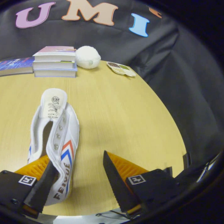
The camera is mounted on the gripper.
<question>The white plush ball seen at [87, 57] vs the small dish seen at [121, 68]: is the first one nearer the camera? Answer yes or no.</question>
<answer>Yes</answer>
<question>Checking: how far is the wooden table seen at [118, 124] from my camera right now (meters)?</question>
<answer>Approximately 0.279m</answer>
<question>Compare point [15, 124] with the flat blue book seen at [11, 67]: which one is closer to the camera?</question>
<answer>Point [15, 124]</answer>
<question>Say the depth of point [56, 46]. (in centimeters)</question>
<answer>Approximately 39.0cm</answer>
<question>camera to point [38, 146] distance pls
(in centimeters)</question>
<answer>Approximately 10.9cm</answer>
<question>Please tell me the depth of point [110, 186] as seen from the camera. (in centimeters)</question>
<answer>Approximately 15.2cm</answer>
